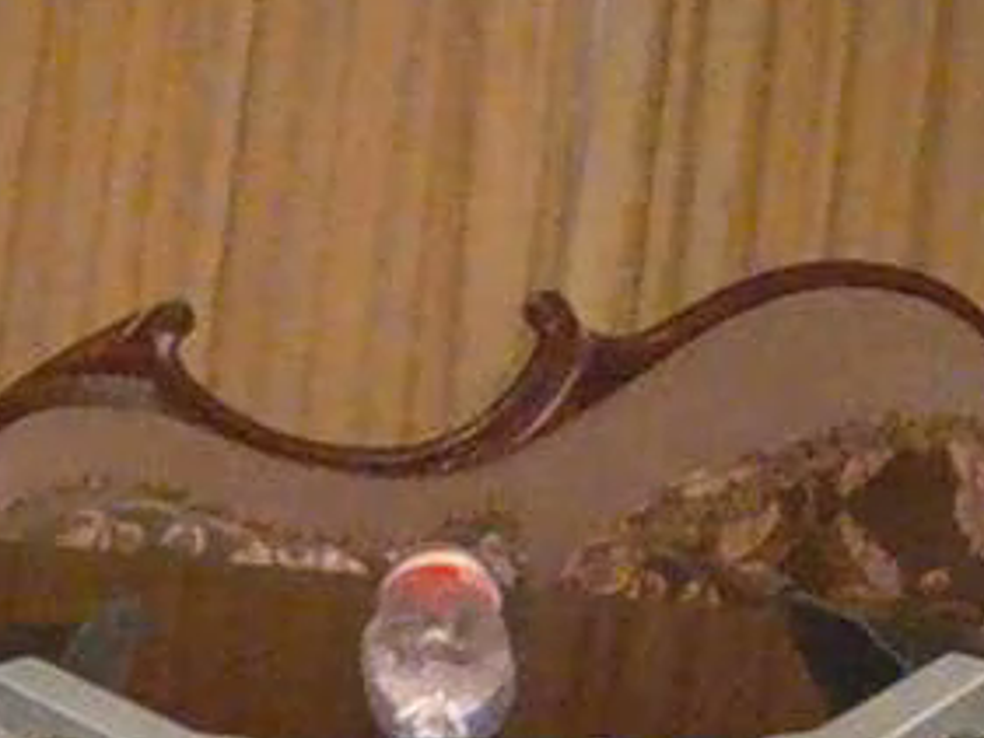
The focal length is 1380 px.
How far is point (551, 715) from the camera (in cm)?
63.7
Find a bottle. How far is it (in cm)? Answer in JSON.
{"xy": [439, 638], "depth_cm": 58.6}
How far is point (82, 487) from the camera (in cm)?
175.5
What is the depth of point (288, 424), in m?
2.57
